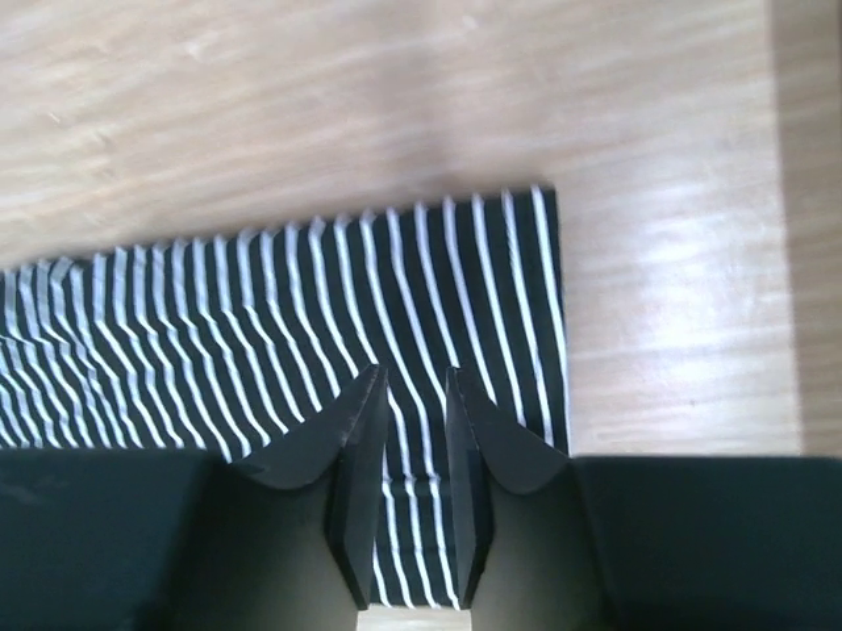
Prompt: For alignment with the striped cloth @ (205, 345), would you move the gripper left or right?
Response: left

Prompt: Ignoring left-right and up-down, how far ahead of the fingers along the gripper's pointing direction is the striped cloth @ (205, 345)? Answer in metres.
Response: 0.050 metres

